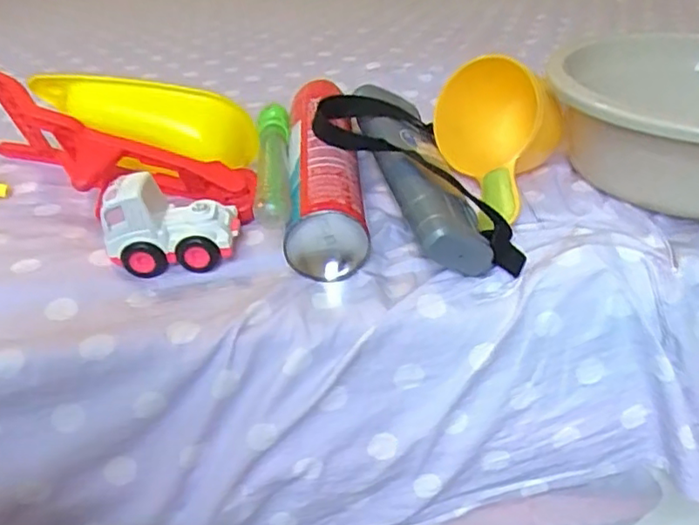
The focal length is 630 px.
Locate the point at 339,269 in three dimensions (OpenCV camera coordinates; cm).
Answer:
(-0.8, 0.6, 48.5)

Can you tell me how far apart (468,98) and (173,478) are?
43.0 cm

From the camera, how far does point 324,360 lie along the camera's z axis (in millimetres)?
447

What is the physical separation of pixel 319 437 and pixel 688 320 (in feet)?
0.984

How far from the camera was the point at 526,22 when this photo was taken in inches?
41.32

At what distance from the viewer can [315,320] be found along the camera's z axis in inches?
17.81

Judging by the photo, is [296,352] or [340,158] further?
[340,158]

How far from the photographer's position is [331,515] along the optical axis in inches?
19.42

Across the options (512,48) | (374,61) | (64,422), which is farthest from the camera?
(512,48)

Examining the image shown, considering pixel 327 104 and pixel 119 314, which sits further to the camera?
pixel 327 104

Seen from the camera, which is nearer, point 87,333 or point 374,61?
point 87,333

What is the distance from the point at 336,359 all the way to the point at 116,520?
195 millimetres

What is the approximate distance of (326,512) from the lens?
491 millimetres

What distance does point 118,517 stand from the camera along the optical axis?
0.449m

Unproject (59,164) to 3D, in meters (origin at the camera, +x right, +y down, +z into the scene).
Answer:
(-0.287, -0.097, 0.624)

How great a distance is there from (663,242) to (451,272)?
17.7 centimetres

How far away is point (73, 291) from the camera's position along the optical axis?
0.468 meters

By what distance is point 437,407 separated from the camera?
0.469 meters

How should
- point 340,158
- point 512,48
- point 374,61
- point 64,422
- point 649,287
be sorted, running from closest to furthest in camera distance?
point 64,422 < point 649,287 < point 340,158 < point 374,61 < point 512,48

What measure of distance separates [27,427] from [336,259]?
0.244 m

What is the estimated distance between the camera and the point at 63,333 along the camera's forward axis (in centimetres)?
43.3

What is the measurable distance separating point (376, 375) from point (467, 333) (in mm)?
73

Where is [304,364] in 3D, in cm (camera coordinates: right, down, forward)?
(-3.2, 7.2, 44.3)
